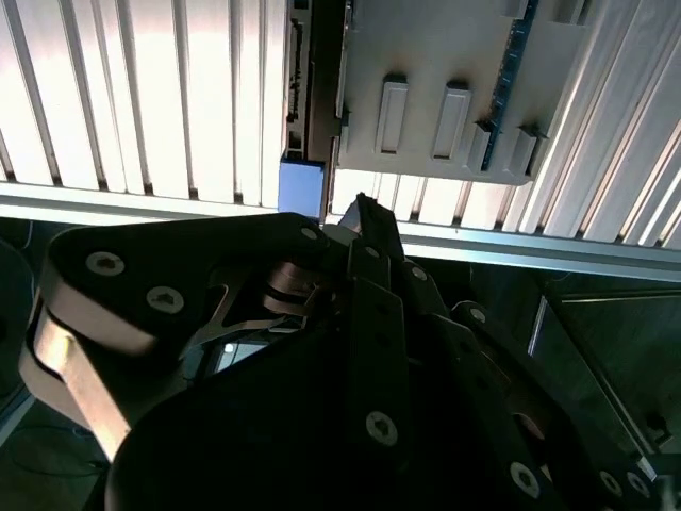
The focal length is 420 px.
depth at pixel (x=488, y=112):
321 millimetres
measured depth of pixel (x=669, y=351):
1335 millimetres
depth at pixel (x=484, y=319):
118 millimetres
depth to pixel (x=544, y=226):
386 millimetres
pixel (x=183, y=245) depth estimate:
89 millimetres
